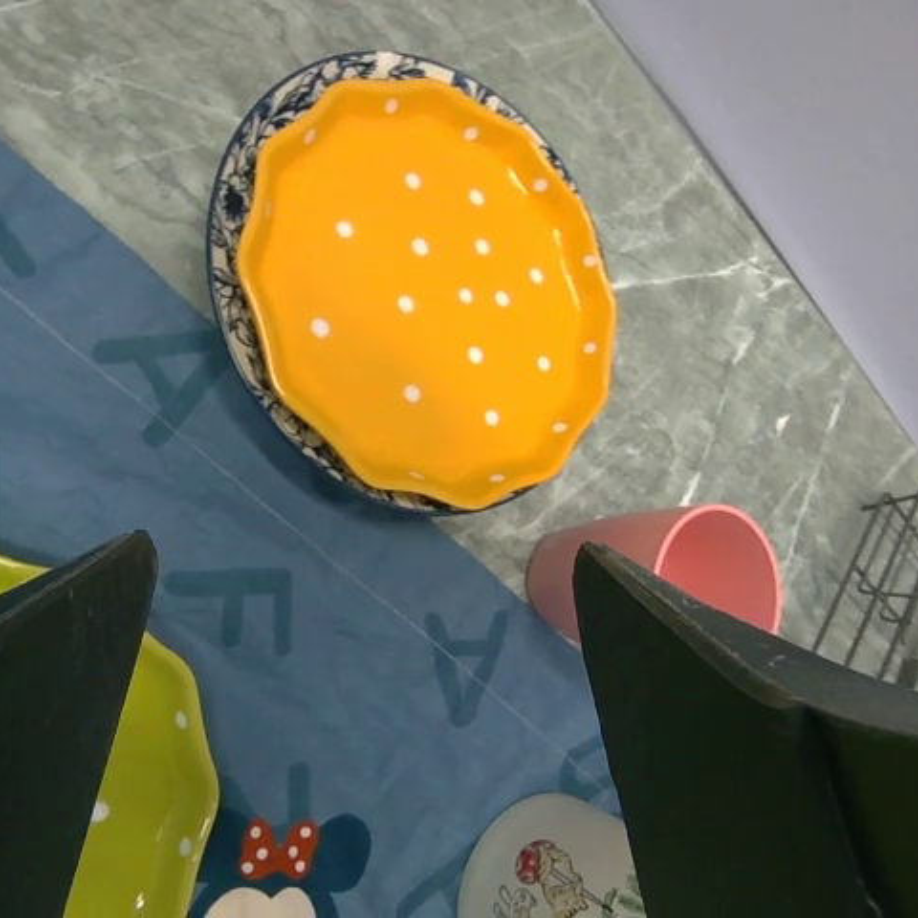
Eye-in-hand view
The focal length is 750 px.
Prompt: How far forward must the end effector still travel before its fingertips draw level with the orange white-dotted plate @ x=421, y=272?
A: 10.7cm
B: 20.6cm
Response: B

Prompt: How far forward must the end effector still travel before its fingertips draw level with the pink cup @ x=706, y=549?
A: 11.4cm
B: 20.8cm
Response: A

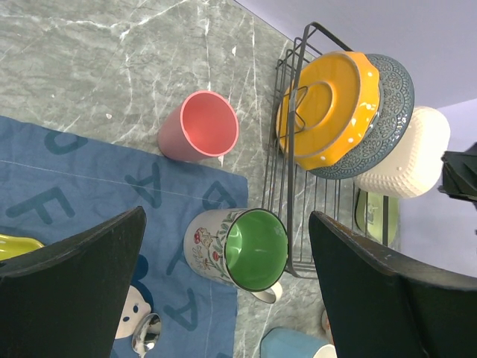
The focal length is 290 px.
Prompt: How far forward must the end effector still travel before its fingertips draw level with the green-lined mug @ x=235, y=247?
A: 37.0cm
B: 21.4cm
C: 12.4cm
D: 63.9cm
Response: C

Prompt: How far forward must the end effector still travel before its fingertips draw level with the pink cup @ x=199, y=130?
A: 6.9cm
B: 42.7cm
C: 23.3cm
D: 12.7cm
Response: C

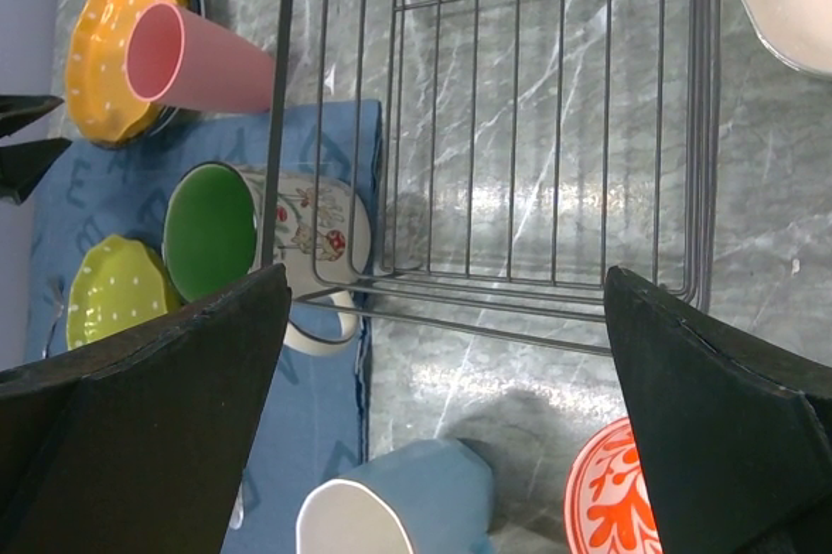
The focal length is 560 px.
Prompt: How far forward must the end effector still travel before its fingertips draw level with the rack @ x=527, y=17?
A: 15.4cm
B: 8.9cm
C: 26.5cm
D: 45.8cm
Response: C

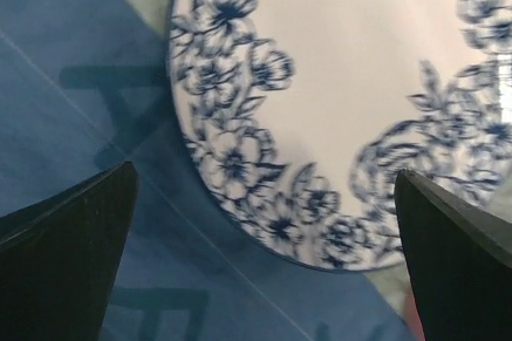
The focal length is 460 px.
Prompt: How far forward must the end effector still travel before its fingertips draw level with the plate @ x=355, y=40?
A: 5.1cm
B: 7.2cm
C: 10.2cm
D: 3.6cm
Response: C

